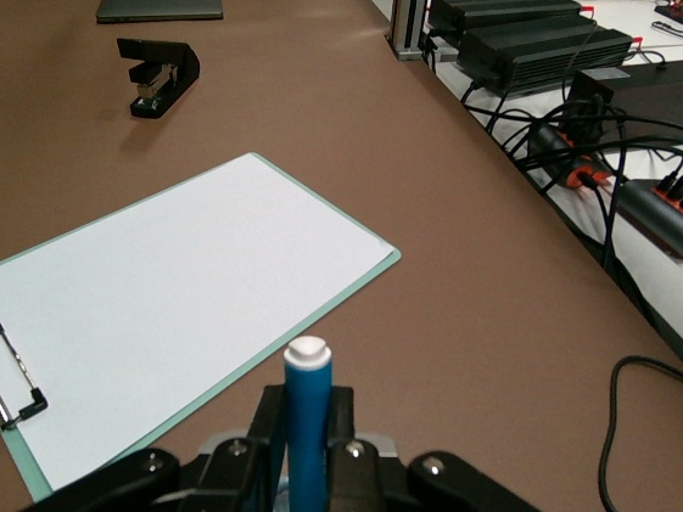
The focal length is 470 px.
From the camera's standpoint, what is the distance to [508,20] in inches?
30.54

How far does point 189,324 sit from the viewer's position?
354mm

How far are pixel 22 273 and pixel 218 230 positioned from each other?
16.0 centimetres

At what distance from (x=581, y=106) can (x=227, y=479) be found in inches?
21.99

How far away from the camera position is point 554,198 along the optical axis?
50.8 cm

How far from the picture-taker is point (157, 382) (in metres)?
0.319

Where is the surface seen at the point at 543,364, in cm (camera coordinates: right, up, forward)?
(14.9, -8.0, 34.7)

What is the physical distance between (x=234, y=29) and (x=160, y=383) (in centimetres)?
67.7

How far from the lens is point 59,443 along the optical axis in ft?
0.938

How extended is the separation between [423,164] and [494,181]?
0.080m

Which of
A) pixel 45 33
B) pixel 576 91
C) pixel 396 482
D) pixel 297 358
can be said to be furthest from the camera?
pixel 45 33

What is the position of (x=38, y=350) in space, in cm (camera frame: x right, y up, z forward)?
(-21.4, -6.7, 33.1)

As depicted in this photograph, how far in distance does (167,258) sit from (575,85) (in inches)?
20.25

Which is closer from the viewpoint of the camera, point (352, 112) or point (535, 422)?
point (535, 422)

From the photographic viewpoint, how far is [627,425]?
316 millimetres

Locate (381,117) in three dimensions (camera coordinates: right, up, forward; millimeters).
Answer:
(51, 178, 600)

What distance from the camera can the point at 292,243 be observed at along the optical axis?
42.2cm

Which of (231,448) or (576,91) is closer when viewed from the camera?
(231,448)

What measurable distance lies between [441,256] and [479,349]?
0.329 feet

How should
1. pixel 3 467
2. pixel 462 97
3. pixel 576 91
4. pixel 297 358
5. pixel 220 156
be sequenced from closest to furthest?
pixel 297 358 → pixel 3 467 → pixel 220 156 → pixel 576 91 → pixel 462 97

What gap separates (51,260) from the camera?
1.286 feet

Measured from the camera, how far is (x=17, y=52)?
68.9cm
